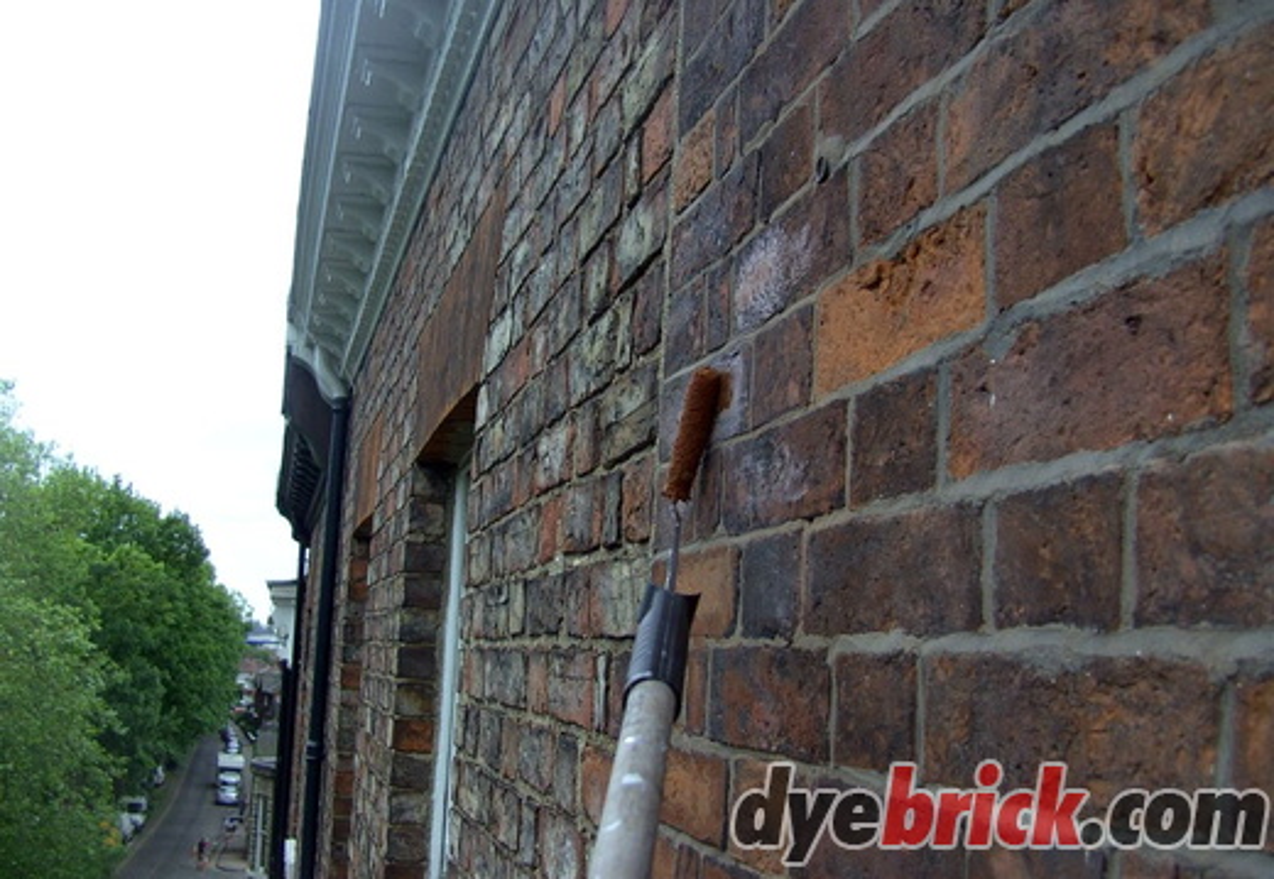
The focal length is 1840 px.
- Depth of the red brick seen at (1071, 721) from the viewer in cm? Just the number.
= 108.0
